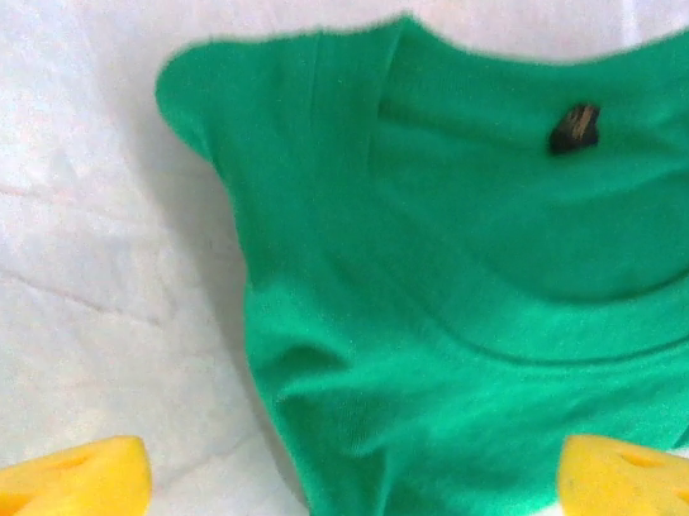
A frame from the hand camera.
**Distance the end effector must still advance to come level with the black tag?**
8.7 cm

**Distance the end effector must still advance to come level with the green cloth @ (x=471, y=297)?**
3.7 cm

**Where do I need to move, side to side and up and down, to be pointing at the green cloth?**
2.9 cm right; 1.5 cm up

